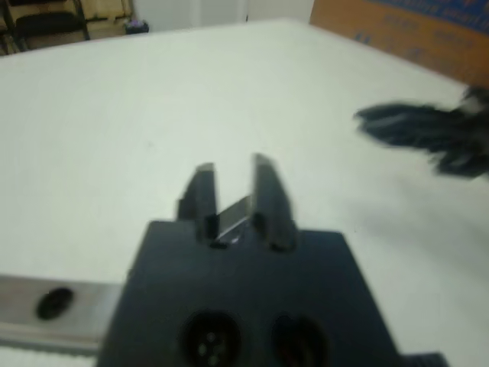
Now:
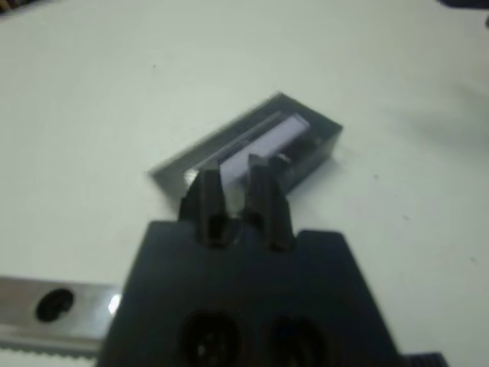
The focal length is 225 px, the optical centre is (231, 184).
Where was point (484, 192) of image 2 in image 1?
[411, 294]
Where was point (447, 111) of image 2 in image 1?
[390, 206]
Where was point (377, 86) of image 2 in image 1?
[334, 174]
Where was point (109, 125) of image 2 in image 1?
[88, 196]
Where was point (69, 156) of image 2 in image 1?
[45, 229]
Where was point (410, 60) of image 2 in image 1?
[365, 149]
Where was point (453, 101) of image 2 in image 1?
[396, 195]
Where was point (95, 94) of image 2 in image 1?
[78, 157]
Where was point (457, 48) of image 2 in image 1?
hidden
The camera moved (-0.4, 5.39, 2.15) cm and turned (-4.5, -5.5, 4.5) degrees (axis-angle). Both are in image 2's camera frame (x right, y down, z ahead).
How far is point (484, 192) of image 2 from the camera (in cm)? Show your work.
Same point in image 1: (411, 294)
Lens distortion: too large to triangulate
Estimated depth ≈ 13.9 cm
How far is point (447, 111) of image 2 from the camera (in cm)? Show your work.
Same point in image 1: (390, 206)
Lens distortion: small
Without the rotation = (390, 206) rotated by (4.5, 5.5, -4.5) degrees = (425, 175)
Parallax in y = 175 - 111 = 64 px
Pixels from centre = 175 - 184 = -9 px
Depth = (focal length · move down - pixels from centre · move ahead) / parallax = (225 · 5.39 - (-9) · 2.15) / 64 = (1212.75 - (-19.35)) / 64 = 1232.1 / 64 = 19.3 cm
